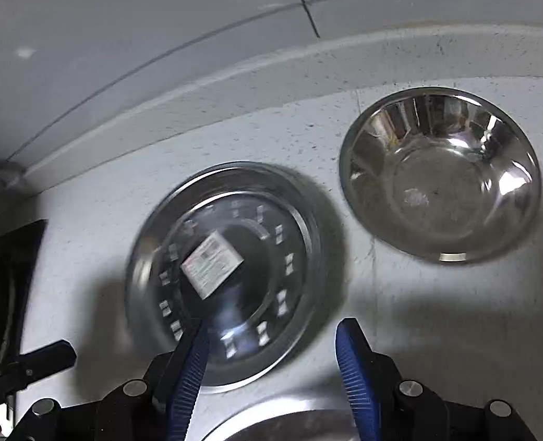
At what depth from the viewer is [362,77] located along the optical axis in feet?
0.85

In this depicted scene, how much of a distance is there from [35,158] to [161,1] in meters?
0.36

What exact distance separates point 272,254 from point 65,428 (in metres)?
0.17

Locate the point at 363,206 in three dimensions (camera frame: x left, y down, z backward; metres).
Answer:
(-0.054, -0.009, -0.184)

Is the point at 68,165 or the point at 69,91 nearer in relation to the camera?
the point at 69,91

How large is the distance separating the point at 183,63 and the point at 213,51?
3.4cm

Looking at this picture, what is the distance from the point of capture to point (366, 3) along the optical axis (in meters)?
0.21

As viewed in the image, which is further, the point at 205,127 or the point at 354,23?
the point at 205,127

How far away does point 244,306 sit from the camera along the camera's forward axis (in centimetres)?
21.0

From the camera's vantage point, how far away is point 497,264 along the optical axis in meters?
0.16

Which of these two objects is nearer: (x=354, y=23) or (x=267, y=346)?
(x=267, y=346)

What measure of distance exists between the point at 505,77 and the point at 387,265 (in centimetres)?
20.8

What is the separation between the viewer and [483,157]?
0.18 metres

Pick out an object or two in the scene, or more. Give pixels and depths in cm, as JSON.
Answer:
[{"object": "white paper label", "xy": [211, 264], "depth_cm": 23.7}, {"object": "deep shiny steel bowl", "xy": [441, 173], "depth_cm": 19.1}, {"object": "pale speckled stone counter", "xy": [99, 218], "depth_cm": 33.3}]

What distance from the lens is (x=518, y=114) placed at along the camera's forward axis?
0.625 ft

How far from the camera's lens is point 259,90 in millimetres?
281

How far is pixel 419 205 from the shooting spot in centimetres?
19.4

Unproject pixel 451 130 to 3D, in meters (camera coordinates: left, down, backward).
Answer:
(-0.121, -0.063, -0.188)
